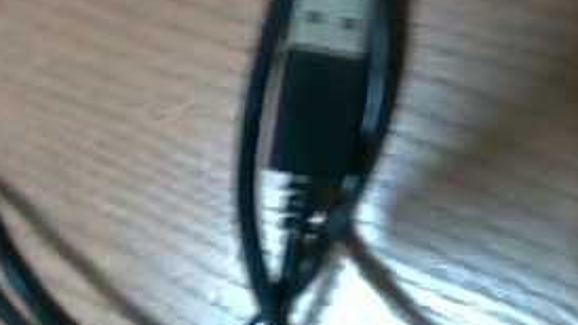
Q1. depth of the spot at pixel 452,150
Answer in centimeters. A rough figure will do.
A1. about 12 centimeters

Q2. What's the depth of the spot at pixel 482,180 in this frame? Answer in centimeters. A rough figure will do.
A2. about 12 centimeters

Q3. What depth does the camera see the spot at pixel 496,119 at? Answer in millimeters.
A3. about 115 millimeters

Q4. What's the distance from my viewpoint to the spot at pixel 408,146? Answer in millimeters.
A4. about 123 millimeters

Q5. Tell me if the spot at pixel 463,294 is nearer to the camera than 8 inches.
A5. yes

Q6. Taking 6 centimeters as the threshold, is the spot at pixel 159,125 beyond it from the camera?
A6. yes

